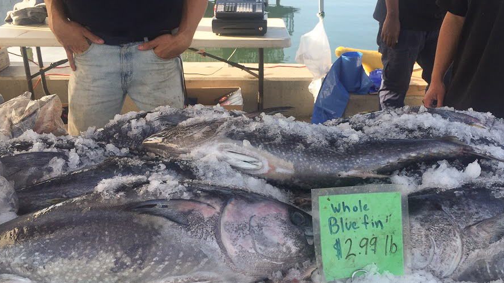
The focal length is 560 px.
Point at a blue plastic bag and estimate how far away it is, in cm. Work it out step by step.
Position in the image: (343, 86)
Endpoints: (312, 123), (362, 54)
Apparent size = √((362 − 312)² + (123 − 54)²) = 85 px
Actual size ≈ 47.4 cm
Depth = focal length × actual size / apparent size = 560 × 47.4 / 85 = 312.3 cm
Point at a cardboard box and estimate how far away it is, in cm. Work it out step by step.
Position in the image: (211, 95)
Endpoints: (187, 91), (241, 103)
Apparent size = √((241 − 187)² + (103 − 91)²) = 55 px
Actual size ≈ 31.2 cm
Depth = focal length × actual size / apparent size = 560 × 31.2 / 55 = 317.7 cm
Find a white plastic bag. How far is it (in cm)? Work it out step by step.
Position in the image: (315, 55)
Endpoints: (315, 101), (318, 16)
Apparent size = √((318 − 315)² + (101 − 16)²) = 85 px
Actual size ≈ 52.9 cm
Depth = focal length × actual size / apparent size = 560 × 52.9 / 85 = 348.5 cm
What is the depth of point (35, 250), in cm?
141.4
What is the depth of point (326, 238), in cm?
144.5
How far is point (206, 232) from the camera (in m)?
1.417
